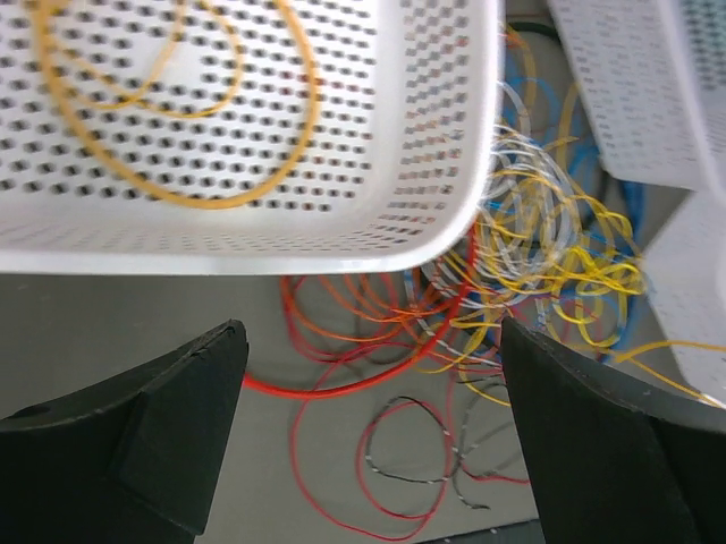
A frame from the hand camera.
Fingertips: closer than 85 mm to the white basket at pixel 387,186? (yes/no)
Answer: No.
